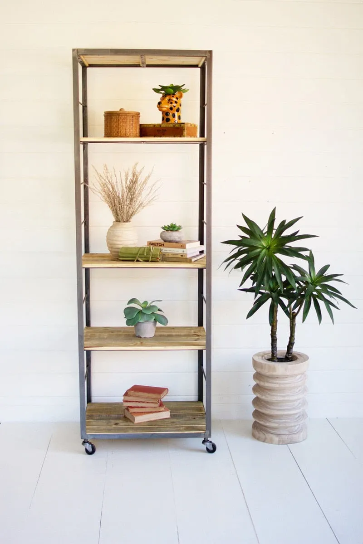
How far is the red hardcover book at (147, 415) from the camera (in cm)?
344.7
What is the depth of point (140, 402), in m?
3.498
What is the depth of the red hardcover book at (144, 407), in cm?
346.5
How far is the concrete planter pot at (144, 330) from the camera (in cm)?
340.0
